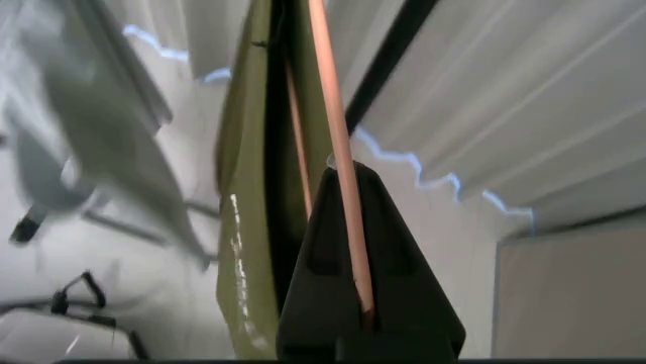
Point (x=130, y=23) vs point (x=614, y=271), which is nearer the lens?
point (x=614, y=271)
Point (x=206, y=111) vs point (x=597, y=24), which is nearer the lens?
point (x=597, y=24)
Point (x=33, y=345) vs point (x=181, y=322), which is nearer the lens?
point (x=33, y=345)
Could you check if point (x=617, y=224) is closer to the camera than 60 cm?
no
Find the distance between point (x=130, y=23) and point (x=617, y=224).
around 195.9 cm
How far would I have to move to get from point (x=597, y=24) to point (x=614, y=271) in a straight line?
around 76.9 cm
